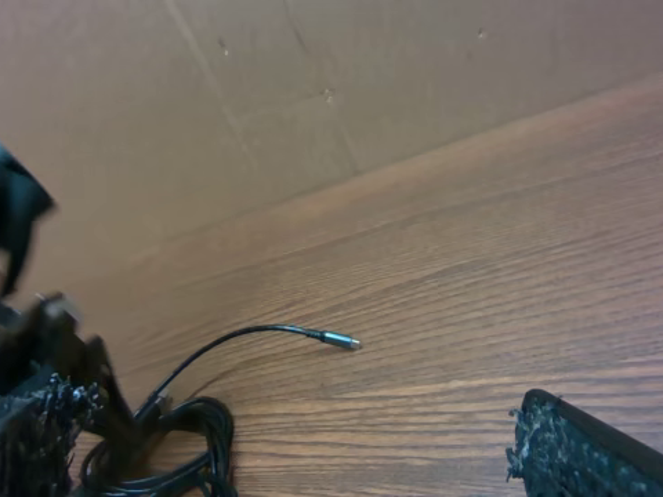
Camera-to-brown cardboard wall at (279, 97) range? 23.6 inches
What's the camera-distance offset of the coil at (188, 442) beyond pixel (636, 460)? 11.0 inches
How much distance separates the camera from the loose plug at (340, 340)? 14.3 inches
